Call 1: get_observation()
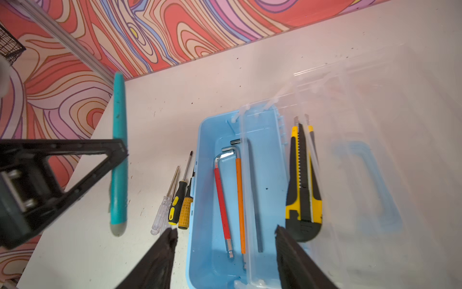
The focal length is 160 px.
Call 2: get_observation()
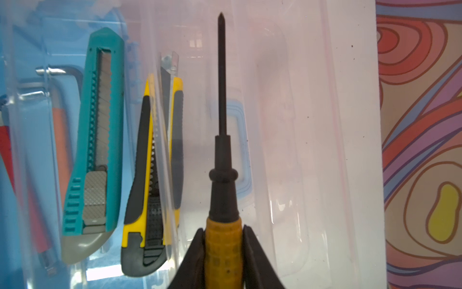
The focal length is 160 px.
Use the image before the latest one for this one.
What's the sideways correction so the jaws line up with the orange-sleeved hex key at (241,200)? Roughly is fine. Right 4 cm.
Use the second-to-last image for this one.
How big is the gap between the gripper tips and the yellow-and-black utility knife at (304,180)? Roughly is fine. 15 cm.
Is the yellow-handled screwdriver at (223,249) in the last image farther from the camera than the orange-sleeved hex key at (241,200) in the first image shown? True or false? False.
